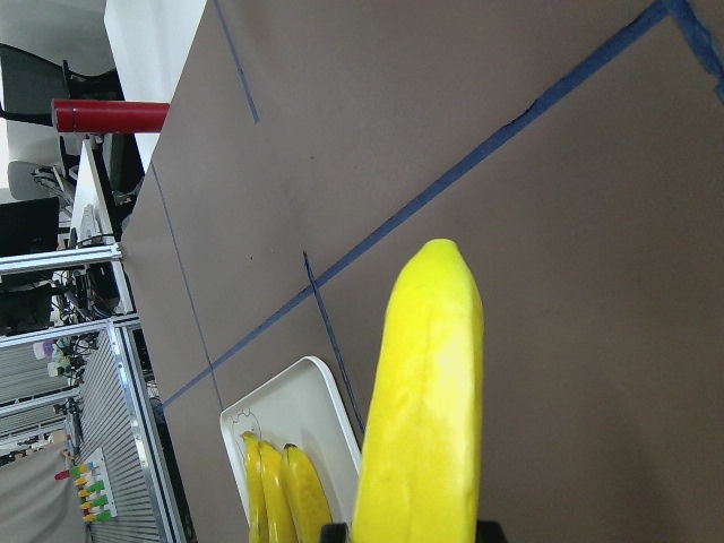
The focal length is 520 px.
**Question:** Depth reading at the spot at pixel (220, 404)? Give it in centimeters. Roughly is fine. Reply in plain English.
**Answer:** Close to 86 cm.

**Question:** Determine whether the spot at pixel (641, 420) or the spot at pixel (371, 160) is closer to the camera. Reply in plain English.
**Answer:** The spot at pixel (641, 420) is closer.

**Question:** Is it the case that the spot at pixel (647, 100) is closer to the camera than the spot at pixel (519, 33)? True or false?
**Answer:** true

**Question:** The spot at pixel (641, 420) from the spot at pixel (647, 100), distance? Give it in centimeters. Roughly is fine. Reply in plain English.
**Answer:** Close to 17 cm.

